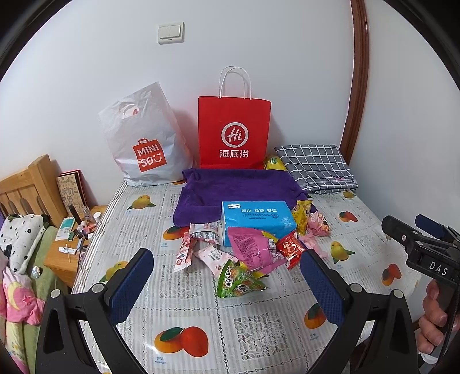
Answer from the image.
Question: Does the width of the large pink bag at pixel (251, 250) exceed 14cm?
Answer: Nope.

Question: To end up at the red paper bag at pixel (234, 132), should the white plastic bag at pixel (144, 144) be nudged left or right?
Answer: right

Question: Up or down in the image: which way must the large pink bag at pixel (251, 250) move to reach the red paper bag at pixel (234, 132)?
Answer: up

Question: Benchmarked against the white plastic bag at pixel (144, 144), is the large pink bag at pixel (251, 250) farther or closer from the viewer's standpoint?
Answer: closer

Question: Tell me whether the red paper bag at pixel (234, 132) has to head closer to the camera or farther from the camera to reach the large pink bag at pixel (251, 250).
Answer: closer

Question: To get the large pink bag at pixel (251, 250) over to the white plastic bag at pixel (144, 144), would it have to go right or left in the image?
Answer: left

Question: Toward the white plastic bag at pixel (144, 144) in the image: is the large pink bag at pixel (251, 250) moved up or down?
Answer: up

